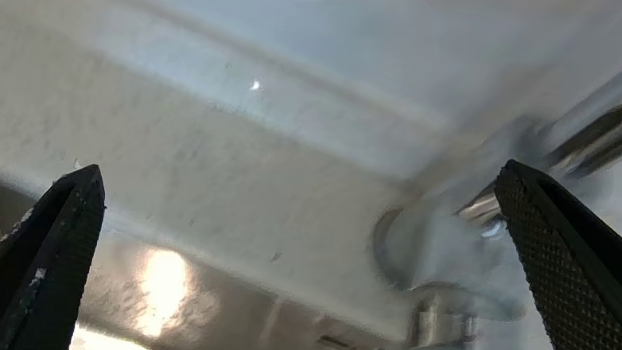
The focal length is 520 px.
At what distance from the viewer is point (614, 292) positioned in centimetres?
8.4

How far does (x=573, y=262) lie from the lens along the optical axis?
0.300 ft

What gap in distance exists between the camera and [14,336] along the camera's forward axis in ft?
0.22

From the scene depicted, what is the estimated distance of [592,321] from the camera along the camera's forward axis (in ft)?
0.29

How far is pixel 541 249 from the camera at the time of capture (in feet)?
0.35

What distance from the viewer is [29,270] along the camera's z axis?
0.08 metres
